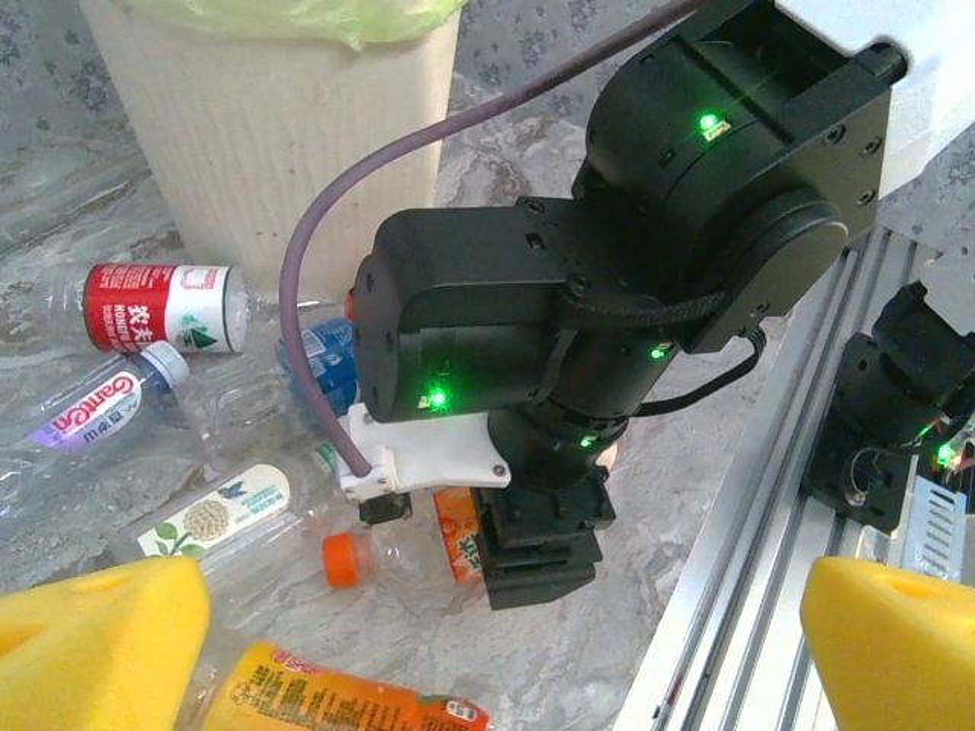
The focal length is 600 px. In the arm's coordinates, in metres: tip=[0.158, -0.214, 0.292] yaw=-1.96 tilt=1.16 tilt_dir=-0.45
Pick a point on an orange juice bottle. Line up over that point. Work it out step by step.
Orange juice bottle: at (328, 698)
Where the gripper would land: below the picture
Error right in the picture ≈ -0.054 m
Error up in the picture ≈ 0.026 m
Picture right, in the arm's axes = (cos(yaw), sin(yaw)) = (cos(-1.96), sin(-1.96)) = (-0.379, -0.925)
Picture up, in the arm's axes = (-sin(yaw), cos(yaw)) = (0.925, -0.379)
Move = error right × picture right + error up × picture up = -0.054 × (-0.379, -0.925) + 0.026 × (0.925, -0.379) = (0.045, 0.040) m
Goal = tip + move = (0.158, -0.214) + (0.045, 0.040) = (0.203, -0.174) m
Distance to move = √(0.045² + 0.040²) = 0.060 m
Lined up before moving (within 0.02 m)? 0.060 ≥ 0.02, so no
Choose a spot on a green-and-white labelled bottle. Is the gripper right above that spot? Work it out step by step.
Green-and-white labelled bottle: at (214, 510)
Where the gripper would land: below the picture
Error right in the picture ≈ -0.130 m
Error up in the picture ≈ 0.113 m
Picture right, in the arm's axes = (cos(yaw), sin(yaw)) = (cos(-1.96), sin(-1.96)) = (-0.379, -0.925)
Picture up, in the arm's axes = (-sin(yaw), cos(yaw)) = (0.925, -0.379)
Move = error right × picture right + error up × picture up = -0.130 × (-0.379, -0.925) + 0.113 × (0.925, -0.379) = (0.154, 0.077) m
Goal = tip + move = (0.158, -0.214) + (0.154, 0.077) = (0.312, -0.137) m
Distance to move = √(0.154² + 0.077²) = 0.172 m
Lined up (within 0.02 m)? 0.172 ≥ 0.02, so no
